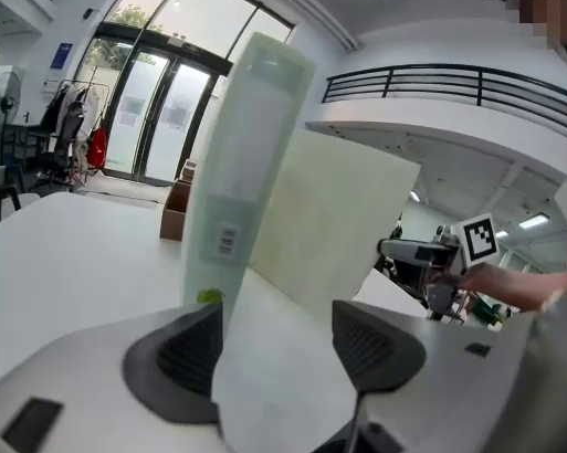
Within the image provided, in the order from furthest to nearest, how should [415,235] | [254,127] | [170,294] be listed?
[415,235] > [170,294] > [254,127]

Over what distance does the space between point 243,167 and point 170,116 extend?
3.450m

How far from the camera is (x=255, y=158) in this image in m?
0.122

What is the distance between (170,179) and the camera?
2.730 meters

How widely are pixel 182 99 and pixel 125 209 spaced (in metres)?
3.168

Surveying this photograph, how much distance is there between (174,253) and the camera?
1.021 feet

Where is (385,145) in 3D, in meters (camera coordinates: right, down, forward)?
(2.287, -1.804, 3.164)

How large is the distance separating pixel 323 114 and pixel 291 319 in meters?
3.751

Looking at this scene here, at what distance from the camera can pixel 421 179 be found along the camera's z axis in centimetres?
379.5

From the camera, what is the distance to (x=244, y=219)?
13.5 cm

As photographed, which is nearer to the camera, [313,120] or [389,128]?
[389,128]

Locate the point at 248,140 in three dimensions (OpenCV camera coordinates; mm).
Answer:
(-27, -65, 116)

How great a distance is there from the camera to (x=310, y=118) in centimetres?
328.1

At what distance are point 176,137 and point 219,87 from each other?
1.249 metres

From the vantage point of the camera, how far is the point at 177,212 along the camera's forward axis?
329 mm

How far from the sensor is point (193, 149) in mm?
2737

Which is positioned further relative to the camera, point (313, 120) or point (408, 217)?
point (408, 217)

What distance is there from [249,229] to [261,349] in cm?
18.0

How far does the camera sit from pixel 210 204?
0.124 m

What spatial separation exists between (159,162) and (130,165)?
1.763 feet

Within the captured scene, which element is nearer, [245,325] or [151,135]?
[245,325]

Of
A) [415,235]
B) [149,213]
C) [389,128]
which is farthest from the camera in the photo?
[415,235]

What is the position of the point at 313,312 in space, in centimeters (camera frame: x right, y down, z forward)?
(5.9, 16.9, 30.6)
